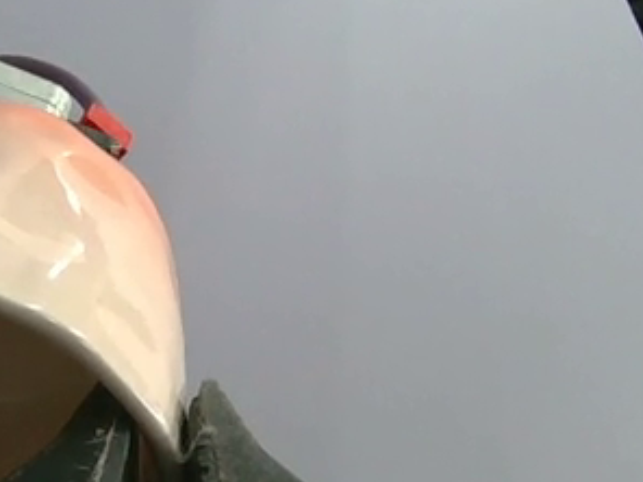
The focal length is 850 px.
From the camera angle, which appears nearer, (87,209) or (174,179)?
(87,209)

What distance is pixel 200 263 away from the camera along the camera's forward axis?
0.712 m

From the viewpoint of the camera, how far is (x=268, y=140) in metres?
0.738

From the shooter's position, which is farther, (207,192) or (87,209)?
(207,192)

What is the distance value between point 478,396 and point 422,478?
0.090 meters

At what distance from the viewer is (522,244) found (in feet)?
2.646

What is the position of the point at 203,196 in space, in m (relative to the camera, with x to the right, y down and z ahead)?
(-0.100, -0.037, 0.717)

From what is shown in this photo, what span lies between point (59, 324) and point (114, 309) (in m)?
0.015

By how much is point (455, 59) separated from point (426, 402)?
30.5 cm

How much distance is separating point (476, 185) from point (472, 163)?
20mm

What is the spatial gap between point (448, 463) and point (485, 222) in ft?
0.713

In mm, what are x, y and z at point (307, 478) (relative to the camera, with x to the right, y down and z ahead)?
(-12, 206, 736)

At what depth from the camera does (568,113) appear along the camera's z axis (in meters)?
0.824

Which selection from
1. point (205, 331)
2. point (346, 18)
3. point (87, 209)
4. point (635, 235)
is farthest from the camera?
point (635, 235)

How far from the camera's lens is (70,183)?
131 millimetres

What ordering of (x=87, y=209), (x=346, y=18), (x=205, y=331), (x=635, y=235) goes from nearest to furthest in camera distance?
(x=87, y=209) → (x=205, y=331) → (x=346, y=18) → (x=635, y=235)

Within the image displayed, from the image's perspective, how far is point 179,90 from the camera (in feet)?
2.354

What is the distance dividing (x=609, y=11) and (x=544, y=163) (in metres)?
0.155

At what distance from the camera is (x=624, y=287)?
83.8 cm

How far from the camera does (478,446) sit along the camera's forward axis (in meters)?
0.788

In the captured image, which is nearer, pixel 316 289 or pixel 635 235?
pixel 316 289

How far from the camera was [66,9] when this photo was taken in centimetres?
69.6

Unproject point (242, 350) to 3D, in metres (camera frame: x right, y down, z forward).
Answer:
(-0.067, 0.093, 0.719)
